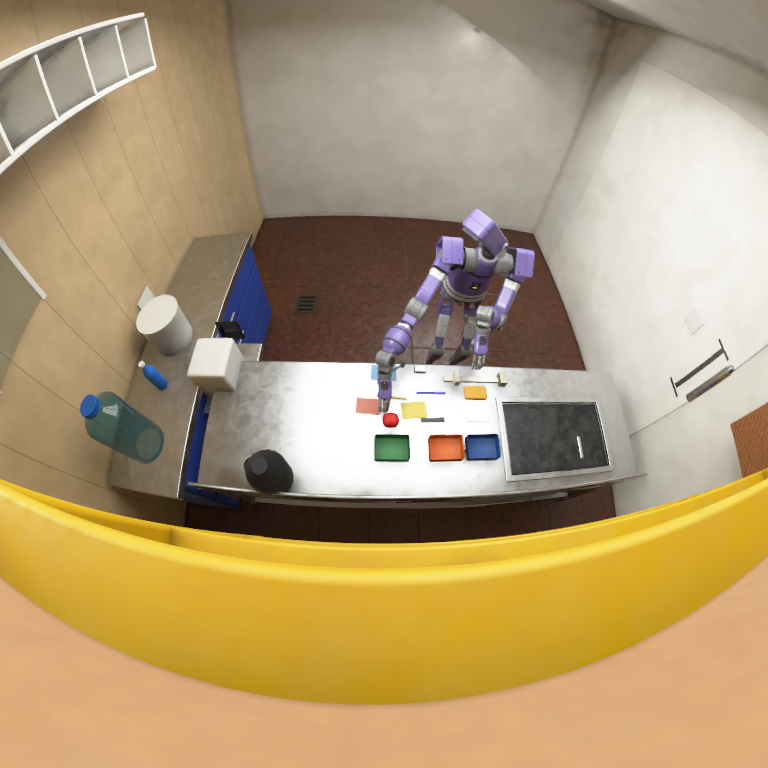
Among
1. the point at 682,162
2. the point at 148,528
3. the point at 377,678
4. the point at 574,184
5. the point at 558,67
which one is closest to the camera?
the point at 377,678

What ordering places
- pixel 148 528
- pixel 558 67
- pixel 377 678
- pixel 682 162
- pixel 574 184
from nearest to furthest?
pixel 377 678
pixel 148 528
pixel 682 162
pixel 558 67
pixel 574 184

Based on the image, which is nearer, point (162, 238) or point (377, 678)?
point (377, 678)

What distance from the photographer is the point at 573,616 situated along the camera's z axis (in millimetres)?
98

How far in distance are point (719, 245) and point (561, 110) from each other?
86.04 inches

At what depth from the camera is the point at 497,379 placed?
1678 mm

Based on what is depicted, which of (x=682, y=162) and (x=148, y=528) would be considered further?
(x=682, y=162)

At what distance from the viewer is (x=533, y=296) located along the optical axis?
3.162 meters

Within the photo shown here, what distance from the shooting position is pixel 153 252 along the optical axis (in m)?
1.577

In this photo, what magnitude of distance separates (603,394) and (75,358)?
9.235 feet

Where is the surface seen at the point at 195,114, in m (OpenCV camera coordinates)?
(-1.390, -1.988, 1.577)

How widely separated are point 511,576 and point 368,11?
3457 millimetres

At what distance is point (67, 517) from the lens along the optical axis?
102 mm

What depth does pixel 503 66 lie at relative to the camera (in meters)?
1.875

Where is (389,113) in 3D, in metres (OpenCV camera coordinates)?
(0.053, -2.605, 2.441)

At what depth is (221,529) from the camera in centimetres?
200.7

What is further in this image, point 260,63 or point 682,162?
point 260,63

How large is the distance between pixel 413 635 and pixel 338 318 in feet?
9.464

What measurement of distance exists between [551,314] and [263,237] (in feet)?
10.742

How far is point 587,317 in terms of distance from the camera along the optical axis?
8.935ft

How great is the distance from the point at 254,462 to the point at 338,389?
22.85 inches

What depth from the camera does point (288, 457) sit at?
1.450m

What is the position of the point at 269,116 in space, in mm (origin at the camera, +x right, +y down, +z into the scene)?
(-1129, -2638, 2373)
